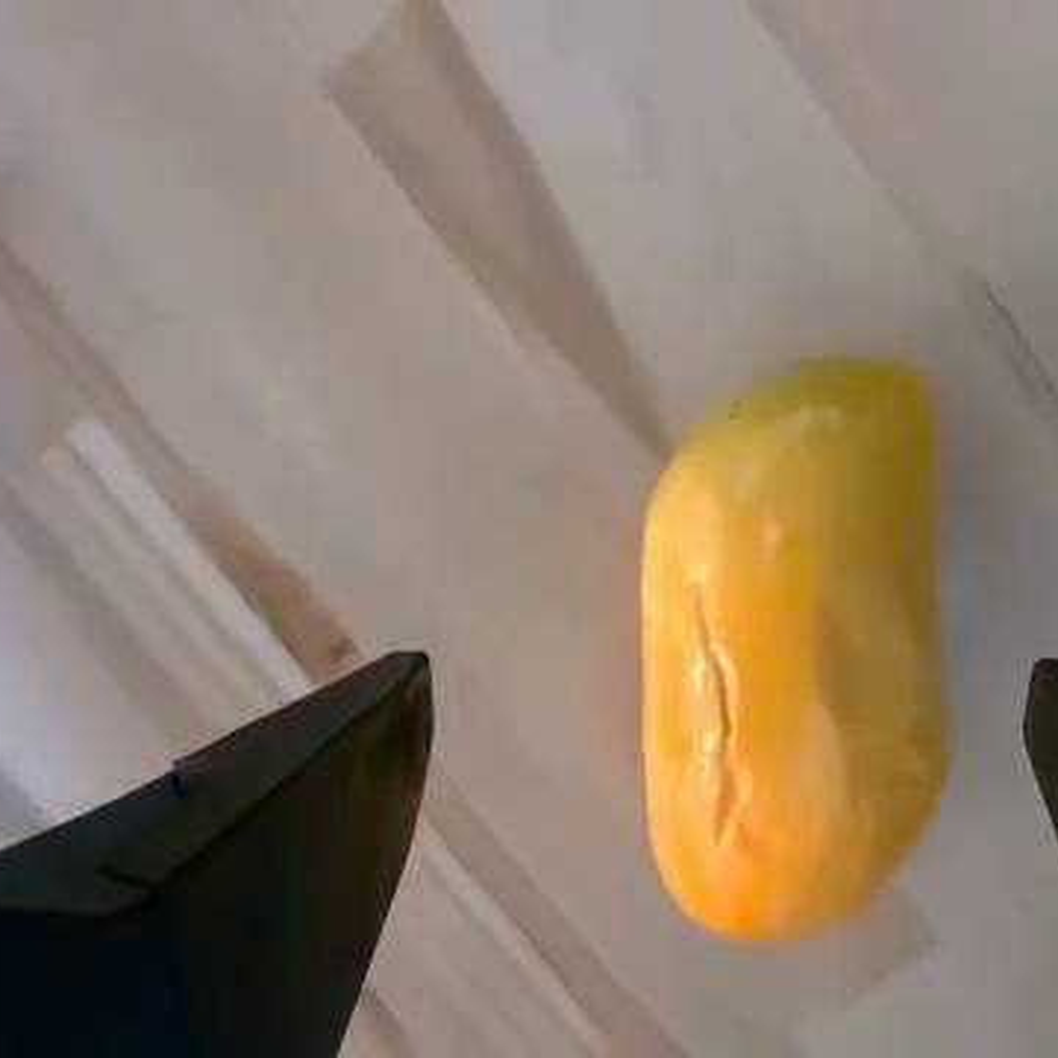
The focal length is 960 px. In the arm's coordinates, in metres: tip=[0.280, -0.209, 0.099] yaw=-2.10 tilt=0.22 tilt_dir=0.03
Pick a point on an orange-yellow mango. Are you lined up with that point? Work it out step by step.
Orange-yellow mango: at (792, 683)
Where the gripper would land: (763, 598)
Gap right in the image ≈ 0.005 m
Gap up in the image ≈ -0.015 m
Image right, in the arm's axes = (cos(yaw), sin(yaw)) = (cos(-2.10), sin(-2.10)) = (-0.505, -0.863)
Image up, in the arm's axes = (-sin(yaw), cos(yaw)) = (0.863, -0.505)
Move = gap right × image right + gap up × image up = 0.005 × (-0.505, -0.863) + (-0.015) × (0.863, -0.505) = (-0.015, 0.003) m
New position = tip + move = (0.280, -0.209) + (-0.015, 0.003) = (0.265, -0.206) m
Length of the move = √((-0.015)² + 0.003²) = 0.015 m
Lined up (within 0.02 m)? 0.015 < 0.02, so yes
